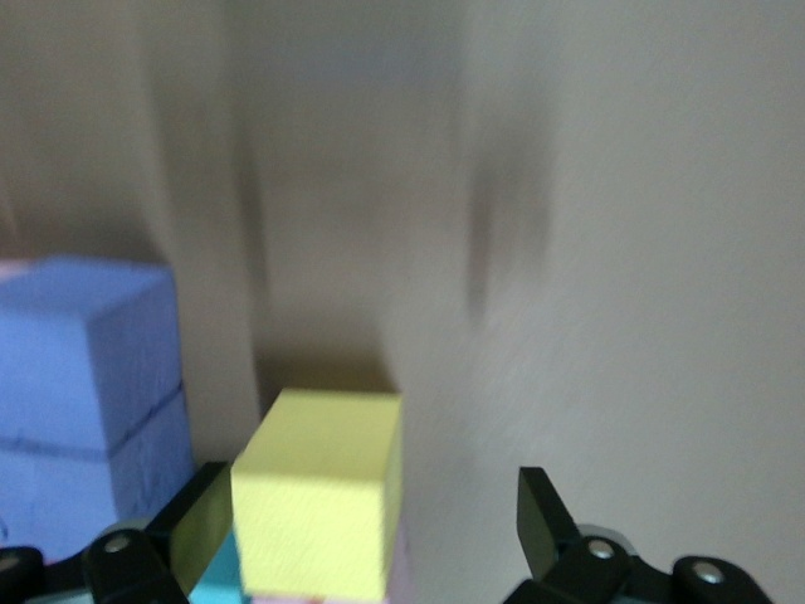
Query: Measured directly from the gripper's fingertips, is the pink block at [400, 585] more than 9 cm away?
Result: yes
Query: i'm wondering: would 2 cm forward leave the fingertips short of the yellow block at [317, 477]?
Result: no
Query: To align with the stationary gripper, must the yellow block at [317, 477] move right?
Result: yes
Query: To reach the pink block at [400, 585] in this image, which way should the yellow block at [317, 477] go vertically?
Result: down
